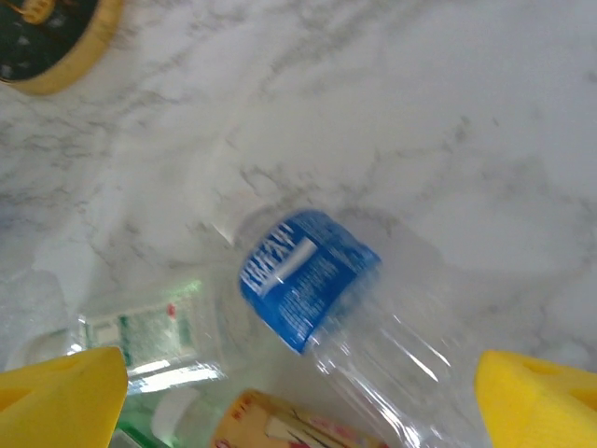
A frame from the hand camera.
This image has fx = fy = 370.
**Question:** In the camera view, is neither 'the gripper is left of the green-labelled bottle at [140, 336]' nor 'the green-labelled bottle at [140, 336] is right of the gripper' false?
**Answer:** no

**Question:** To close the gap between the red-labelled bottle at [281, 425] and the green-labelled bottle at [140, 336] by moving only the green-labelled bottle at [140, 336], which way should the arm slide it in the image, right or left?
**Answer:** right

